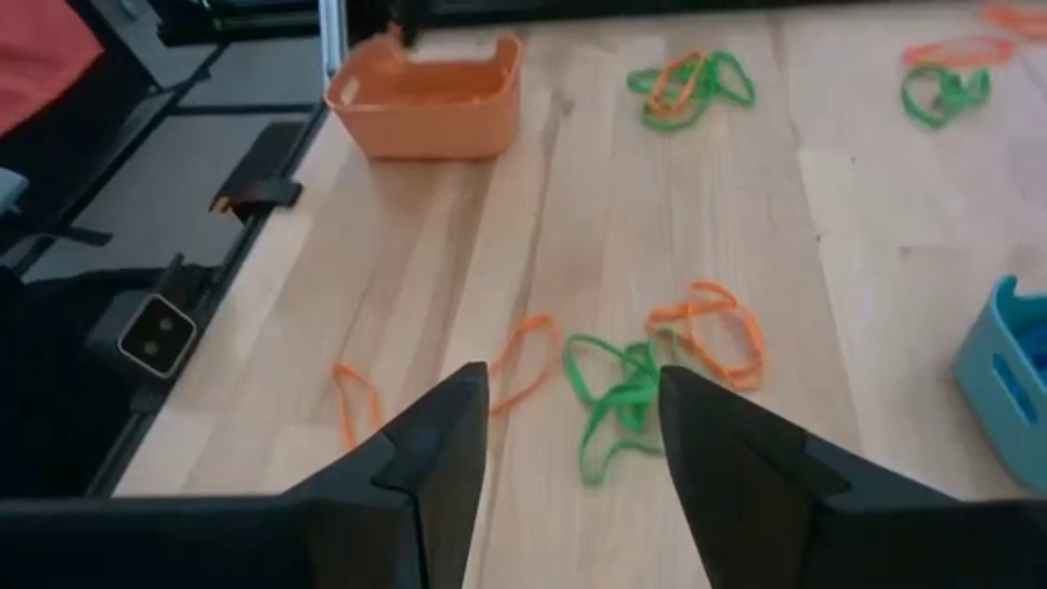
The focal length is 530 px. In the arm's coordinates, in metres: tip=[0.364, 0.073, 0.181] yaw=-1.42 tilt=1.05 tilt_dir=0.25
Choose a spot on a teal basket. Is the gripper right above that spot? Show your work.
Teal basket: at (1002, 359)
Spot straight below the gripper: (611, 577)
Gap right in the picture ≈ 0.191 m
Gap up in the picture ≈ 0.080 m
Picture right, in the arm's axes = (cos(yaw), sin(yaw)) = (cos(-1.42), sin(-1.42)) = (0.150, -0.989)
Picture up, in the arm's axes = (-sin(yaw), cos(yaw)) = (0.989, 0.150)
Move = gap right × picture right + gap up × picture up = 0.191 × (0.150, -0.989) + 0.080 × (0.989, 0.150) = (0.108, -0.177) m
New position = tip + move = (0.364, 0.073) + (0.108, -0.177) = (0.472, -0.104) m
Distance to move = √(0.108² + (-0.177)²) = 0.207 m
Lined up (within 0.02 m)? 0.207 ≥ 0.02, so no
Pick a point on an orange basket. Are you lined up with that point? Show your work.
Orange basket: at (419, 108)
Spot straight below the gripper: (611, 577)
Gap right in the picture ≈ -0.111 m
Gap up in the picture ≈ 0.307 m
Picture right, in the arm's axes = (cos(yaw), sin(yaw)) = (cos(-1.42), sin(-1.42)) = (0.150, -0.989)
Picture up, in the arm's axes = (-sin(yaw), cos(yaw)) = (0.989, 0.150)
Move = gap right × picture right + gap up × picture up = -0.111 × (0.150, -0.989) + 0.307 × (0.989, 0.150) = (0.287, 0.156) m
New position = tip + move = (0.364, 0.073) + (0.287, 0.156) = (0.651, 0.229) m
Distance to move = √(0.287² + 0.156²) = 0.327 m
Lined up (within 0.02 m)? 0.327 ≥ 0.02, so no
